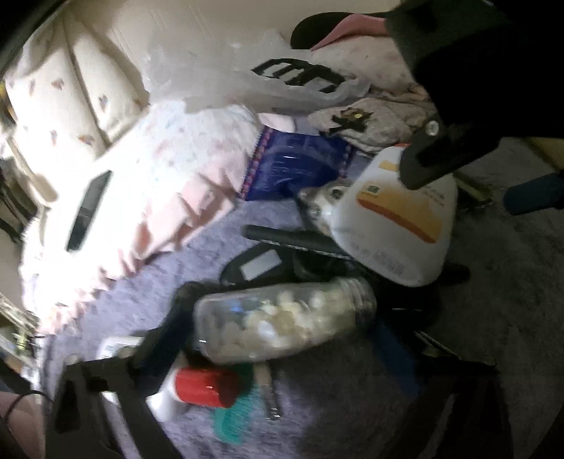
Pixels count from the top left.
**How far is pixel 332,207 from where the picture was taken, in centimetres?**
approx. 12 centimetres

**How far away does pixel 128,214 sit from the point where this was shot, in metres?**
approx. 0.20 metres

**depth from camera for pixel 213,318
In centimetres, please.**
approx. 9 centimetres

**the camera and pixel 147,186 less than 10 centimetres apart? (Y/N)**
N

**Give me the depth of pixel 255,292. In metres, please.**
approx. 0.10 metres

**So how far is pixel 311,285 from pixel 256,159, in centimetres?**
approx. 13 centimetres

